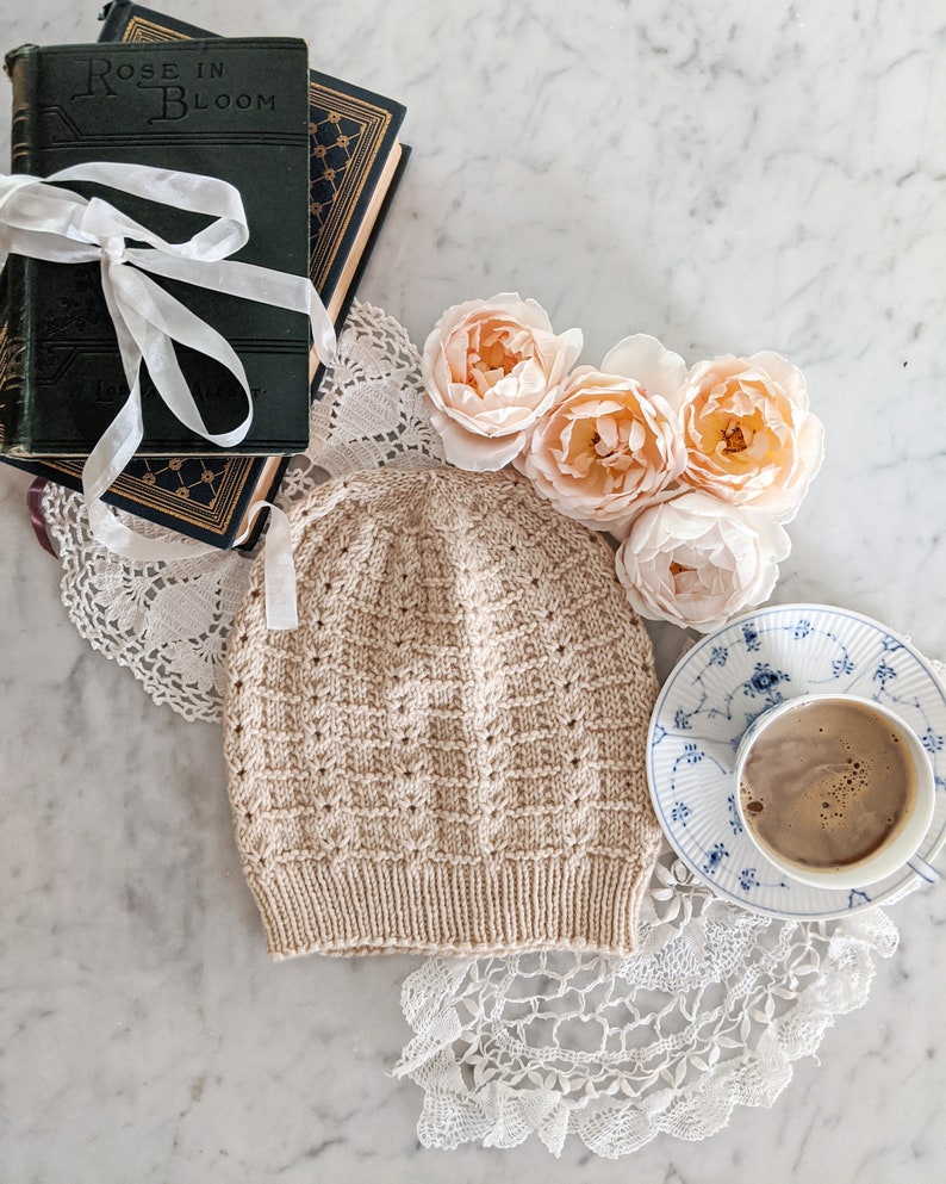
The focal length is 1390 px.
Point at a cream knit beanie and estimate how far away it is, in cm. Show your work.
Position in the image: (442, 727)
Edge pixels: (428, 473), (453, 953)
Apparent size = sqrt((453 - 428)^2 + (953 - 473)^2) = 481 px
Actual size ≈ 21.7 cm
Depth = focal length * actual size / apparent size = 1390 * 21.7 / 481 = 62.7 cm
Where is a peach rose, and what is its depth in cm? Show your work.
Position in the image: (609, 436)
Edge pixels: (568, 515), (659, 343)
Apparent size = sqrt((659 - 568)^2 + (515 - 343)^2) = 195 px
Actual size ≈ 8.2 cm
Depth = focal length * actual size / apparent size = 1390 * 8.2 / 195 = 58.5 cm
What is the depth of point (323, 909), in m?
0.637
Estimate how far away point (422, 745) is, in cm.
63.0
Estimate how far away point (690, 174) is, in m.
0.642
